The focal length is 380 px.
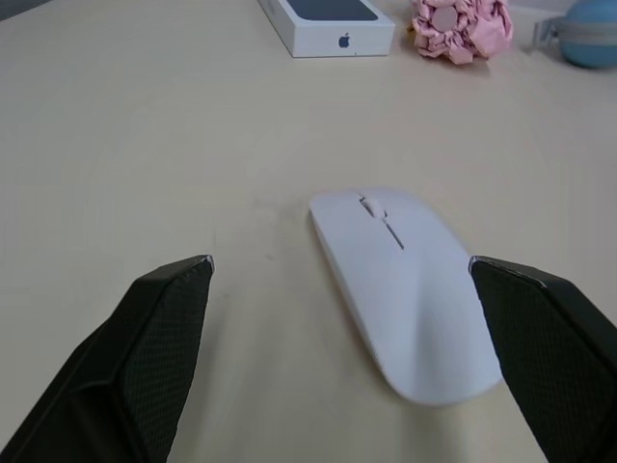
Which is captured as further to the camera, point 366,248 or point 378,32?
point 378,32

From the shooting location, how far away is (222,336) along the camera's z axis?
133 millimetres

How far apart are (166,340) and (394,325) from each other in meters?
0.09

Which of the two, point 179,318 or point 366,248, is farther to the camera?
point 366,248

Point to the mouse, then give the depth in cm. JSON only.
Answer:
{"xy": [400, 289], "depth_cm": 14.4}

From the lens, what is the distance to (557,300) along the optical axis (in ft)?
0.22

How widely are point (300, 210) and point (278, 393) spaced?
0.09 metres

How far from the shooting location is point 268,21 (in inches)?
16.06

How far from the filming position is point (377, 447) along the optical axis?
11.0 cm

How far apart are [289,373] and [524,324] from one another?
0.07 meters

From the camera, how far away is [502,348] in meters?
0.09

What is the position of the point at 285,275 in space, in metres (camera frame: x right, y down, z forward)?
(-0.009, 0.018, 0.155)

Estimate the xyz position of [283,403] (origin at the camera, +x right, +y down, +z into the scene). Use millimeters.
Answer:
(-8, 54, 117)

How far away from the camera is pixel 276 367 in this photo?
126 mm

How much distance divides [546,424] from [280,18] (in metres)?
0.37

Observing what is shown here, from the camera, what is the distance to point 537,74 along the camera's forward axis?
0.37 meters

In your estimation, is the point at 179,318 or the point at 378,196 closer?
the point at 179,318

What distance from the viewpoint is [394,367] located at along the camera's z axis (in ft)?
0.41
